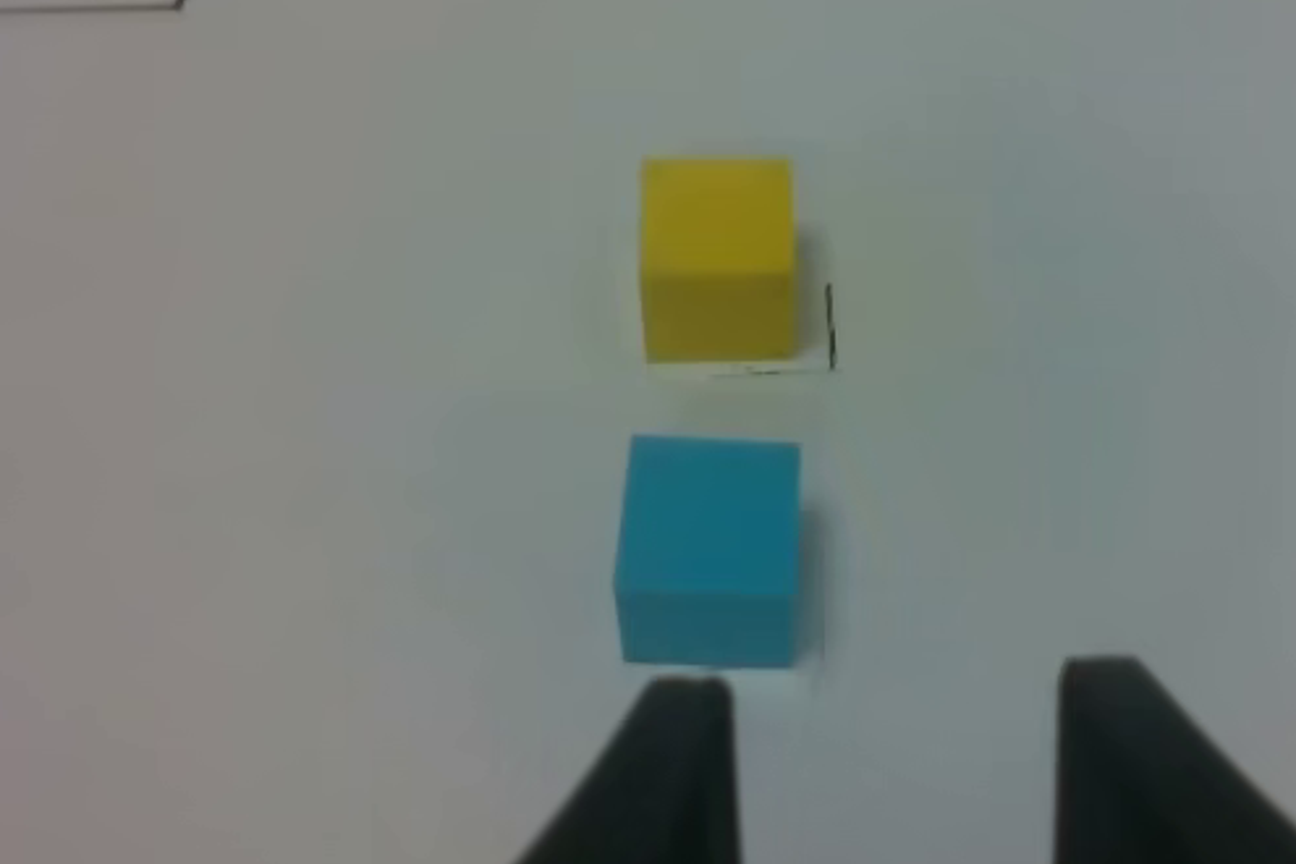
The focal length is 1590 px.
The blue cube @ (713, 548) — depth? In mm, please. No need to be exact.
364mm
What distance is the yellow cube @ (716, 257) from the camera at? In mm, please. No need to be exact.
413mm
Determine whether the blue cube @ (713, 548) is wider than 60mm. Yes or no?
no
